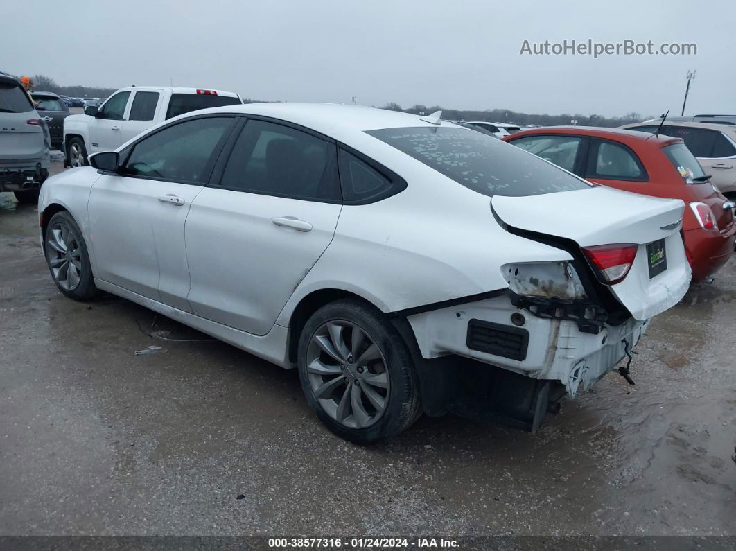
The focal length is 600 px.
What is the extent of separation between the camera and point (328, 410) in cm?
319

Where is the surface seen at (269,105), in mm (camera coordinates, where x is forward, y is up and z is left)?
(3797, 1085, 629)

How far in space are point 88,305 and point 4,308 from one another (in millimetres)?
650

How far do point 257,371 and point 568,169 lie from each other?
154 inches

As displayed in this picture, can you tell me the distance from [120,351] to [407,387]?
2.30 m

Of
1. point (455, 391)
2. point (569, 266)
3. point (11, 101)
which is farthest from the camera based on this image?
point (11, 101)

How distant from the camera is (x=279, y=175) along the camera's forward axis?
3.40 metres

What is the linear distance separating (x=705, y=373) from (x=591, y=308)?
240cm

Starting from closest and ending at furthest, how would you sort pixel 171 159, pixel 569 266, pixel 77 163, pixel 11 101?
1. pixel 569 266
2. pixel 171 159
3. pixel 11 101
4. pixel 77 163

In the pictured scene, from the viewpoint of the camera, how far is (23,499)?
8.52 feet

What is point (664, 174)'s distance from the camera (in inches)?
219

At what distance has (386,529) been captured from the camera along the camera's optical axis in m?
2.54

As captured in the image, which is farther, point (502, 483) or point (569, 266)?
point (502, 483)

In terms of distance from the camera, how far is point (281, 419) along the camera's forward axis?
11.1ft

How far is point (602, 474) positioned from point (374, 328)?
1.38 meters

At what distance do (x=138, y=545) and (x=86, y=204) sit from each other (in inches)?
117

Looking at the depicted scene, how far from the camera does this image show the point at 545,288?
8.00 feet

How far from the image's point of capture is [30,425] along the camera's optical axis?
10.4 ft

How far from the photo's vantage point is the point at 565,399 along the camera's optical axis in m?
3.75

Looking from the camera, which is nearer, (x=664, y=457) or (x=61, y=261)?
(x=664, y=457)

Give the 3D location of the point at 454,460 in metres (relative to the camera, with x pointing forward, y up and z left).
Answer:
(3.07, -0.95, -0.45)

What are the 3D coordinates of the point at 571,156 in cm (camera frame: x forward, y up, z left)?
(612, 122, -209)

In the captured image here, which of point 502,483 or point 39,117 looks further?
point 39,117
